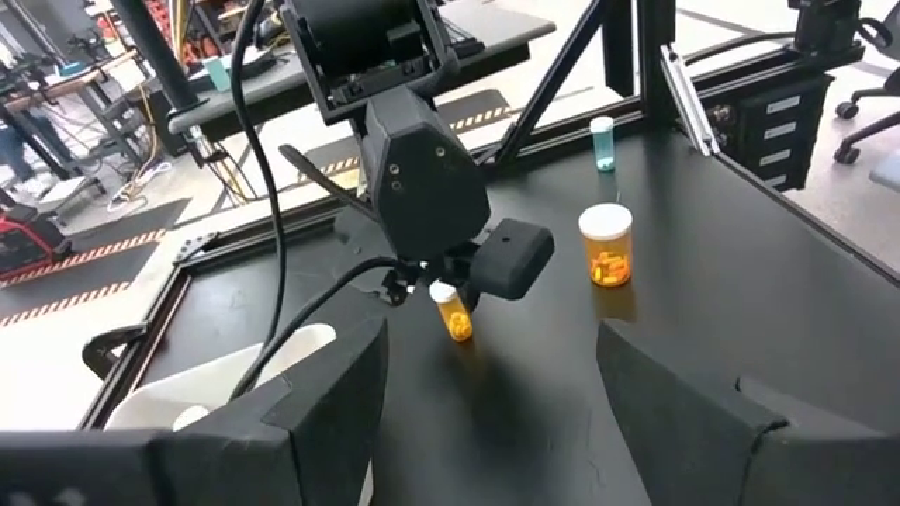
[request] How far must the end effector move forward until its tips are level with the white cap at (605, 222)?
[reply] Along the tool axis, the white cap at (605, 222) sits beyond the tool tip by 29.5 centimeters.
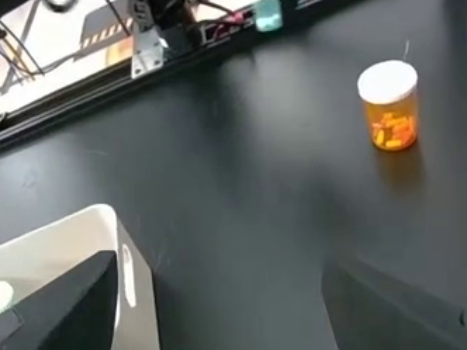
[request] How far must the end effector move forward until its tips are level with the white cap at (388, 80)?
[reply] Along the tool axis, the white cap at (388, 80) sits beyond the tool tip by 28.7 centimeters.
